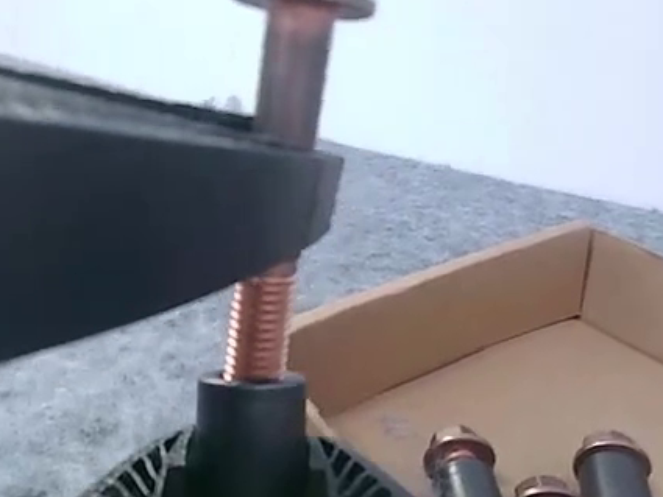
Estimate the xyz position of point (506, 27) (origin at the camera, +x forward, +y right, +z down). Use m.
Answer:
(0.403, 0.096, -0.121)

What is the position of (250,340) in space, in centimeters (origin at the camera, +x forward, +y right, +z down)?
(11.4, -1.3, 1.5)

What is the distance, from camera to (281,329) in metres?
0.115

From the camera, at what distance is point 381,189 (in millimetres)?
431

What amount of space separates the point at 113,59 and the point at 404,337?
15.81 inches

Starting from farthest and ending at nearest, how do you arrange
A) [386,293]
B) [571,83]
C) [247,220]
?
1. [571,83]
2. [386,293]
3. [247,220]

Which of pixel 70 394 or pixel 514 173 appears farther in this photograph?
pixel 514 173

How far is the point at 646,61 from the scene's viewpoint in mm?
375

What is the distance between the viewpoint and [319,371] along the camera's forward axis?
234 millimetres

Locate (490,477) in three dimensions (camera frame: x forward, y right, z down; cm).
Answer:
(20.4, 4.6, 6.7)

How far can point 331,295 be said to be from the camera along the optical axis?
0.318 metres

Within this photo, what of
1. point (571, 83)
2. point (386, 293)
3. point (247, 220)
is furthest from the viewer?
point (571, 83)

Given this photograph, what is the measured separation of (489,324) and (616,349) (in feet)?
0.172

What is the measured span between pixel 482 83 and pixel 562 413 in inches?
9.03

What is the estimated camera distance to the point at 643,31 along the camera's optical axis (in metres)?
0.372

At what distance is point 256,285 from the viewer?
11.3 centimetres

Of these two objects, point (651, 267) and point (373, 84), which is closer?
point (651, 267)

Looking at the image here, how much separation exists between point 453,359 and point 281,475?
168 millimetres

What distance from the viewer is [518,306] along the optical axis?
0.925 ft

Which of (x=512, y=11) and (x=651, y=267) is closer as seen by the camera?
(x=651, y=267)

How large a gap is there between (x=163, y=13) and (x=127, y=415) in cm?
36.2

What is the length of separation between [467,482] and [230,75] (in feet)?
1.231

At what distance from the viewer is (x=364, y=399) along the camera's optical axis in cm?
25.2
